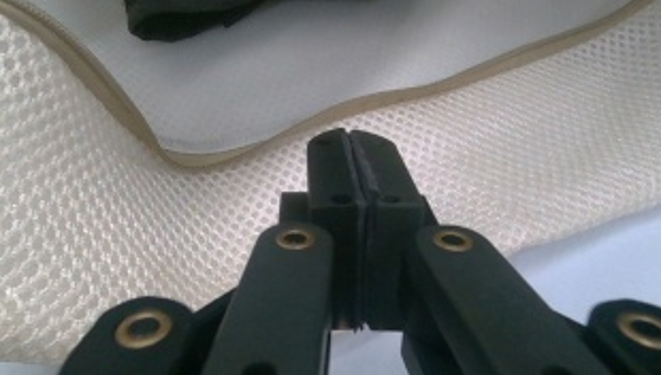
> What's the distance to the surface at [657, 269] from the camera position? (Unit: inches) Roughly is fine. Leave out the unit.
7
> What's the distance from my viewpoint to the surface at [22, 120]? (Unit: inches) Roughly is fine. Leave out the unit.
4
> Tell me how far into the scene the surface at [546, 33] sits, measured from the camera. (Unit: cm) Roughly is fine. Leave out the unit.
22
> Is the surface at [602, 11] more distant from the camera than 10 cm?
Yes.
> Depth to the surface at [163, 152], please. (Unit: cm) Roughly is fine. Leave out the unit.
16
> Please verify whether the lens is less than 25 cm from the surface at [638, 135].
Yes.
